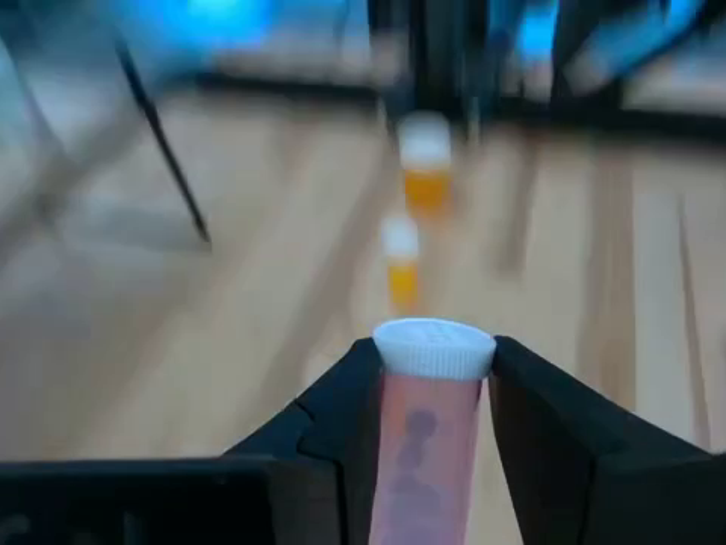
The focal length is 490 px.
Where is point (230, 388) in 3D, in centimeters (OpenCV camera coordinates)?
(-9.6, 8.4, 36.0)

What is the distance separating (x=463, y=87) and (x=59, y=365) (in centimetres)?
46.5

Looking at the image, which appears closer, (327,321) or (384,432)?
(384,432)

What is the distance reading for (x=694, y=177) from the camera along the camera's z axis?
472 mm

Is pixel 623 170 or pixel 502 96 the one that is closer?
pixel 623 170

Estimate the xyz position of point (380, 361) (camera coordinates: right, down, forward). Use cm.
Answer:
(0.3, 1.7, 9.5)

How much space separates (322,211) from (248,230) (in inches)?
2.92

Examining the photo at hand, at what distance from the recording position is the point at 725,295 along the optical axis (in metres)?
0.38

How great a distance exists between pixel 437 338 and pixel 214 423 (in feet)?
0.92

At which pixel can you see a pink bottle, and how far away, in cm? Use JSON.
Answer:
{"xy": [427, 424], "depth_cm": 10.0}

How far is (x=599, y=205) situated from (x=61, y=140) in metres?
0.63

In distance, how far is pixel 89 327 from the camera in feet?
1.35

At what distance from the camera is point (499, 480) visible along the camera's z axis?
0.975 feet

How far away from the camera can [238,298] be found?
419 millimetres

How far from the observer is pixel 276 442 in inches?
2.47

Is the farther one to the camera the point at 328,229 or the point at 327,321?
the point at 328,229

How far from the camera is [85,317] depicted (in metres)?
0.42

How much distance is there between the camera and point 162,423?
1.132 ft
